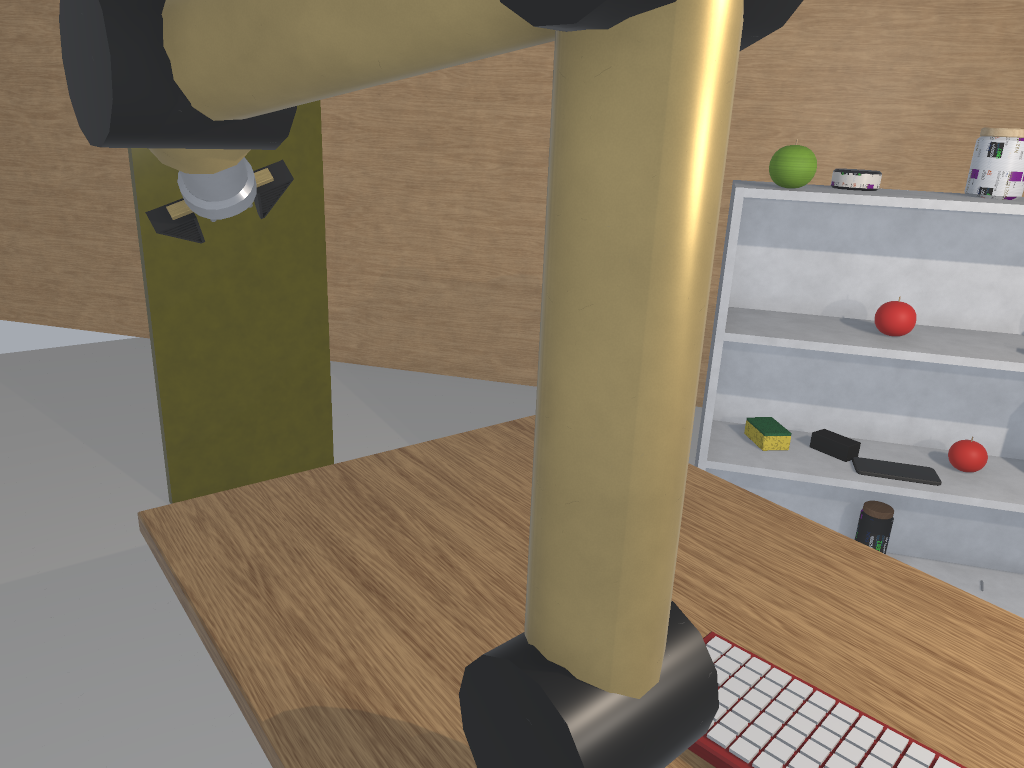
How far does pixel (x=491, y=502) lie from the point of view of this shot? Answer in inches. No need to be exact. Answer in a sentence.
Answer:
The z-distance from the camera to pixel (x=491, y=502) is 38 inches.
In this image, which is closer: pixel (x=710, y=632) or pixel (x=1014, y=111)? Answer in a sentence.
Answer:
When pixel (x=710, y=632) and pixel (x=1014, y=111) are compared by distance to the camera, the closer is pixel (x=710, y=632).
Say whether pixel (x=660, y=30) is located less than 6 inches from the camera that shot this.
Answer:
no
